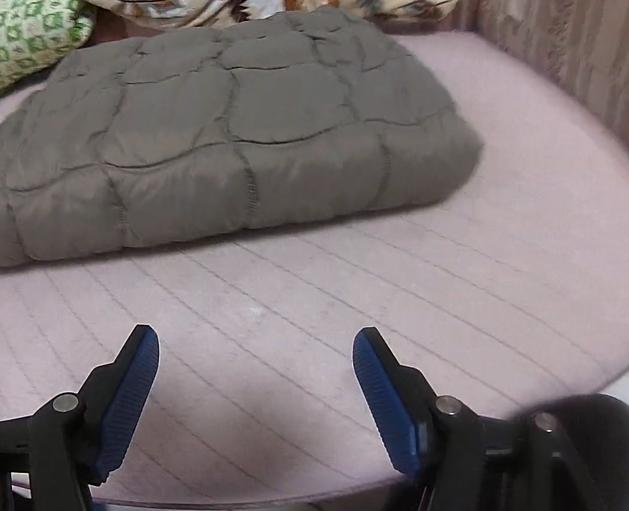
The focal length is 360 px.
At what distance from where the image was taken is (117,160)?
0.228 m

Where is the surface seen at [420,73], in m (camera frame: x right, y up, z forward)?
(0.107, 0.169, 0.304)

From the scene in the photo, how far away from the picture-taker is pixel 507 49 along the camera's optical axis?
0.615 metres

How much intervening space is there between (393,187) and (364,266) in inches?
2.59

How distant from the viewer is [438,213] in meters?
0.315

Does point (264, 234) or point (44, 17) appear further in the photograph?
point (44, 17)

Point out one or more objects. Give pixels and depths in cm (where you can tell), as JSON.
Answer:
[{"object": "striped cushion", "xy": [613, 66]}, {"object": "green patterned pillow", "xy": [3, 48], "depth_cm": 42.8}, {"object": "bed", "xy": [465, 301], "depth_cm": 25.9}]

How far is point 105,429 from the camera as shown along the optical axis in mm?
61

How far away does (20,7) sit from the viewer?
39.8cm

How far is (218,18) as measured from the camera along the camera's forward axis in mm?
580

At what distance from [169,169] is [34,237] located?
13.4 cm

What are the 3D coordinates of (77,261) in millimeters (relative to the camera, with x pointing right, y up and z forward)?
(-215, -8, 279)

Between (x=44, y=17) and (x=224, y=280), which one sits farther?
(x=44, y=17)

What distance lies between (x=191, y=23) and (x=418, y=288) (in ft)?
2.105

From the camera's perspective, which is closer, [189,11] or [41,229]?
[41,229]

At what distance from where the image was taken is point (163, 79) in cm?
27.1

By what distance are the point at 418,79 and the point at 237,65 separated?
167 millimetres

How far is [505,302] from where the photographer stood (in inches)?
10.13
